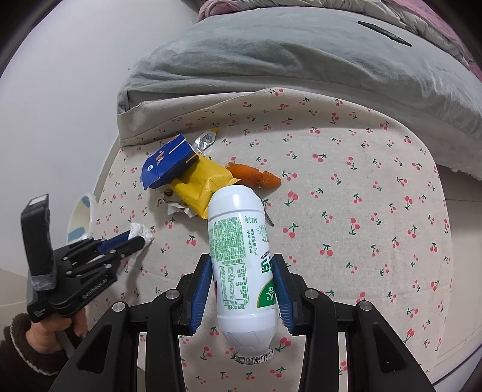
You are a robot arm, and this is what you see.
true width of the green label located at x=241, y=262 - 3.1 cm.
the grey blanket located at x=271, y=60 depth estimate - 17.8 cm.
shallower of the silver foil scrap located at x=205, y=140 and the tissue located at x=139, y=230 - The tissue.
